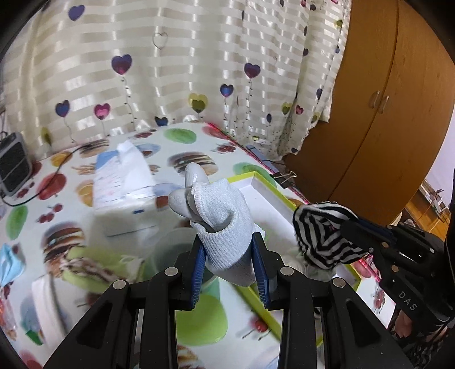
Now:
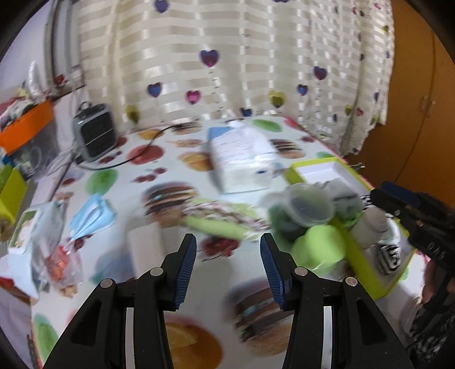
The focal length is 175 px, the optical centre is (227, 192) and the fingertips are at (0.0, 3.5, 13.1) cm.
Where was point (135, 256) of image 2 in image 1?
[36, 309]
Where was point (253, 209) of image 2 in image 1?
[125, 263]
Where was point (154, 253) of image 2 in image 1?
[47, 308]
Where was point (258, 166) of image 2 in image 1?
[133, 206]
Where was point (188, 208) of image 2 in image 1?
[63, 264]
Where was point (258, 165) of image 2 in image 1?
[132, 205]
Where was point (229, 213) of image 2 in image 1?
[94, 272]
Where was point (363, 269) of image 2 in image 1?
[275, 325]
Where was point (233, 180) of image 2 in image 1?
[112, 222]
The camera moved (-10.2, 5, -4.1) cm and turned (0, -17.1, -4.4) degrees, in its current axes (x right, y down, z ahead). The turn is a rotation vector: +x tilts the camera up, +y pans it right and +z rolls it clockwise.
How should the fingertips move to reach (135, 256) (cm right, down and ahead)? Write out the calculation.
In image 1: (36, 309)
Lens distortion: too large to triangulate
Depth ≈ 17.8 cm
Right of the camera ≈ -11.0 cm
Down from the camera ≈ 7.6 cm
Offset = (right, down, depth) − fingertips = (-11.0, 7.6, 17.8) − (0.0, 3.5, 13.1) = (-11.0, 4.1, 4.7) cm
Between the fingers? no
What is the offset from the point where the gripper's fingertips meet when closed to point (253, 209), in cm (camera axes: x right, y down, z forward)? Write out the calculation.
In image 1: (125, 263)
Lens distortion: too large to triangulate
Depth ≈ 22.7 cm
Right of the camera = (x − centre x) × depth / focal length = (253 − 227) × 22.7 / 175 = 3.4 cm
Down from the camera = (y − centre y) × depth / focal length = (209 − 192) × 22.7 / 175 = 2.2 cm
Offset = (right, down, depth) − fingertips = (3.4, 2.2, 22.7) − (0.0, 3.5, 13.1) = (3.4, -1.3, 9.6) cm
Between the fingers? no
